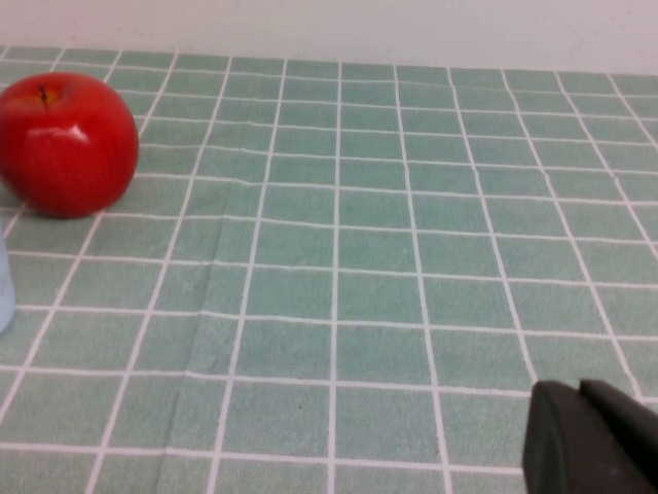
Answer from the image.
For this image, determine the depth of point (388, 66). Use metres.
about 0.557m
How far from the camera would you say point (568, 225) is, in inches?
about 15.6in
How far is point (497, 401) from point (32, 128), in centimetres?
about 27.3cm
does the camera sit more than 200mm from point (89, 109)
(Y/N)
Y
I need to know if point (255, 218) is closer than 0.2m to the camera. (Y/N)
N
